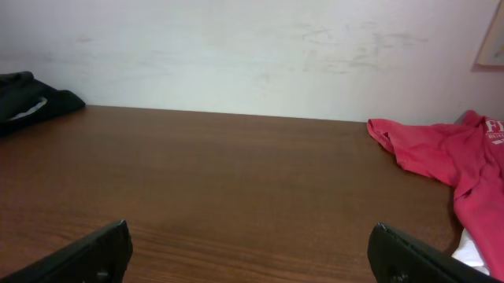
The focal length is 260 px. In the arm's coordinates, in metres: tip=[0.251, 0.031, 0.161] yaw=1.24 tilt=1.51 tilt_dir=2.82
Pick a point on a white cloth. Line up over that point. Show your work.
White cloth: pixel (466, 254)
Going straight down, the gripper lands: below the image
Offset right in the image ≈ 0.239 m
Offset up in the image ≈ 0.124 m
Image right, in the arm's axes = (cos(yaw), sin(yaw)) = (cos(1.24), sin(1.24)) = (0.325, 0.946)
Image up, in the arm's axes = (-sin(yaw), cos(yaw)) = (-0.946, 0.325)
Move = offset right · image right + offset up · image up = 0.239 · (0.325, 0.946) + 0.124 · (-0.946, 0.325) = (-0.040, 0.266) m
Goal = tip + move = (0.251, 0.031) + (-0.040, 0.266) = (0.211, 0.297) m
Length of the move = √((-0.040)² + 0.266²) = 0.269 m
Already lined up (within 0.02 m)? 0.269 ≥ 0.02, so no
